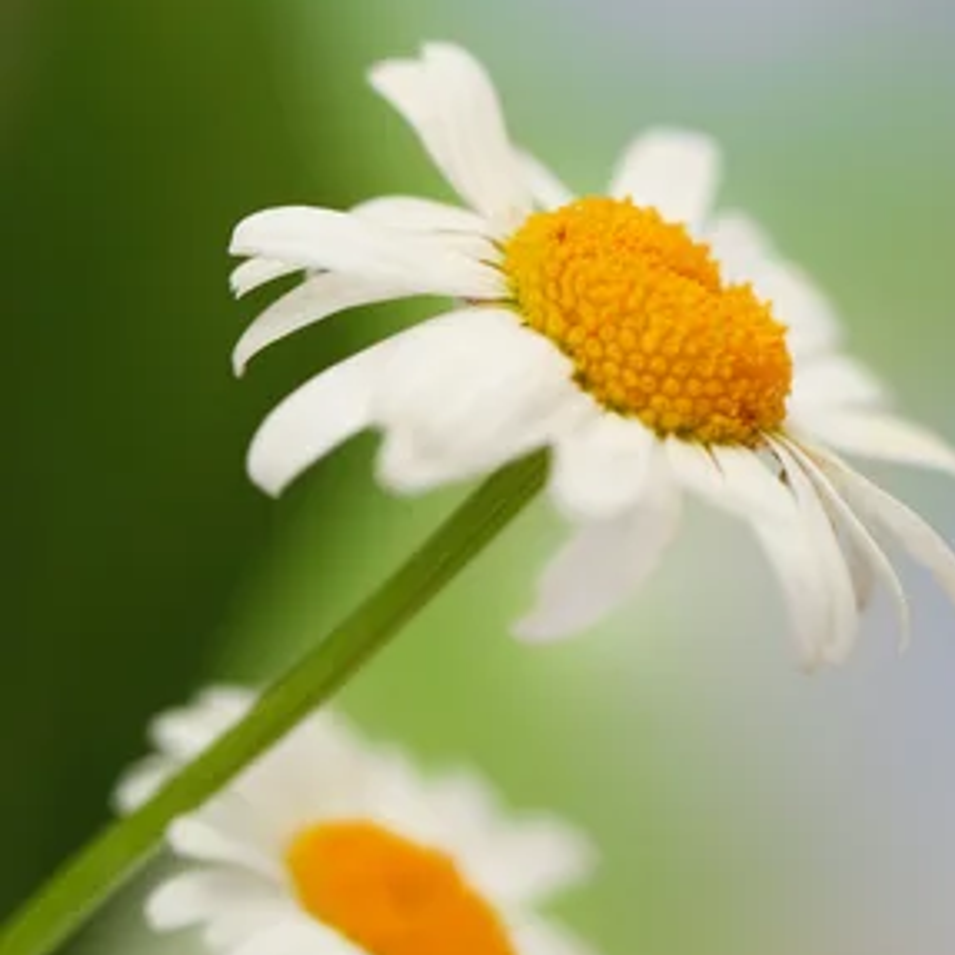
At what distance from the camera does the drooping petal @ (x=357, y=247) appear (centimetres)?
approximately 14.2 cm
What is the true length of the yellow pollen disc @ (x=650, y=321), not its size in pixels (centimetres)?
approximately 1.5 cm
